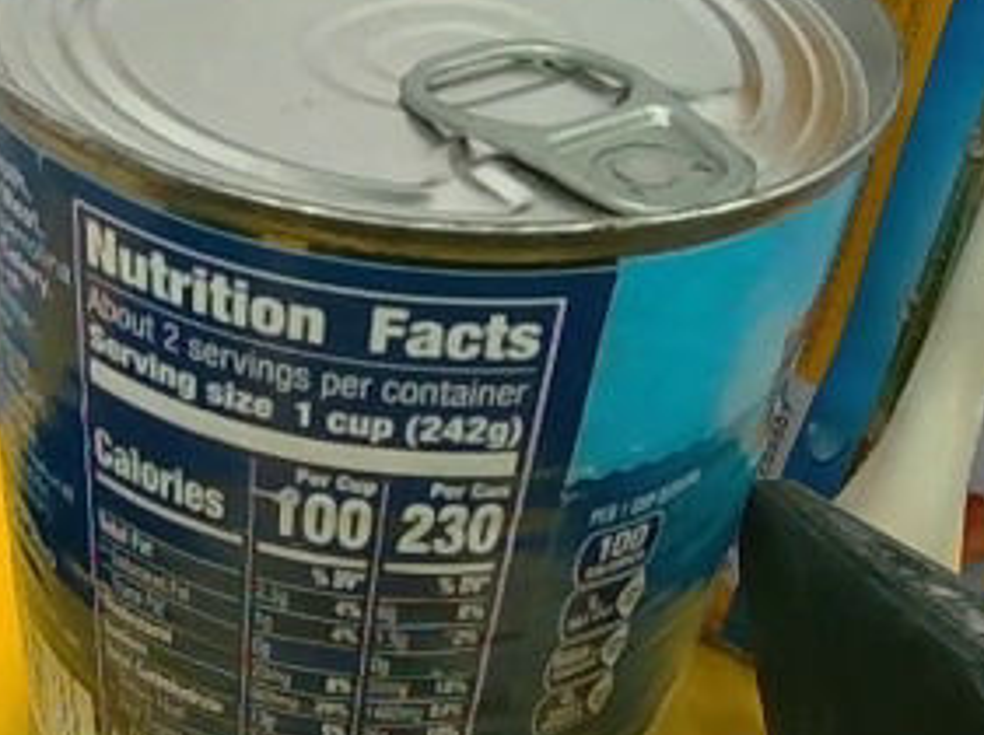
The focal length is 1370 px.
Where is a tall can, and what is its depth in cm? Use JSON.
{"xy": [418, 162], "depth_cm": 9.5}
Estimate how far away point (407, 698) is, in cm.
12.5
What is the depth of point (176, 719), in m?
0.13
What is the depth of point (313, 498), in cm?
10.7
